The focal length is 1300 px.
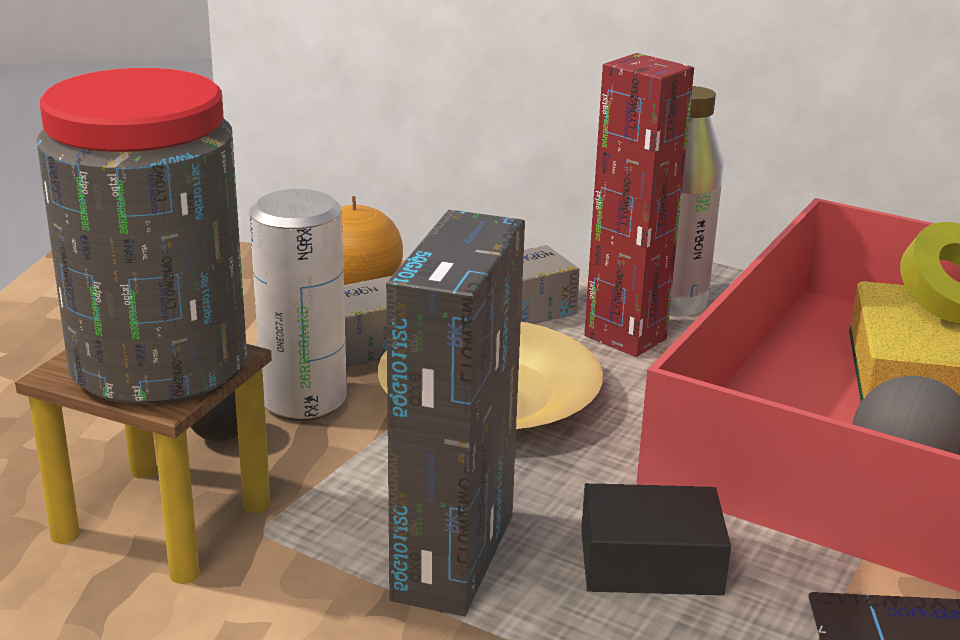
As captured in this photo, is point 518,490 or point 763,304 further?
point 763,304

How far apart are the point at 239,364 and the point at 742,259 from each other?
0.741m

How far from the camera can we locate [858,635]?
24.87 inches

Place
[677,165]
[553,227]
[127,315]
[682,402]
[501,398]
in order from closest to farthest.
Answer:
[127,315] < [501,398] < [682,402] < [677,165] < [553,227]

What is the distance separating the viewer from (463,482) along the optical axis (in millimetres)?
602

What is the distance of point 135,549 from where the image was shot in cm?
68.0

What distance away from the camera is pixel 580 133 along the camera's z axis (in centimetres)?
125.4

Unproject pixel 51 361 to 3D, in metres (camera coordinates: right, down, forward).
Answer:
(-0.217, 0.021, 0.659)

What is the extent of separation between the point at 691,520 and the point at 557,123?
0.663 meters

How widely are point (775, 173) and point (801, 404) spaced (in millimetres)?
459

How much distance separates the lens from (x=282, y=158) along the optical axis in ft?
4.373

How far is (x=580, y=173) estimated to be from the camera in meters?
1.272

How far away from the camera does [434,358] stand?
576 millimetres

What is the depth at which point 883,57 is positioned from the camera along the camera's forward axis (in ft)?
3.816

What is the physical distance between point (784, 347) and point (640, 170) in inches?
6.66

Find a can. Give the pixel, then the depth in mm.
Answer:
[300, 301], 754 mm

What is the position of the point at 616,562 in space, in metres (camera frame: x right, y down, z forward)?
(0.068, 0.121, 0.648)

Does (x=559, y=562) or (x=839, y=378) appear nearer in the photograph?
(x=559, y=562)
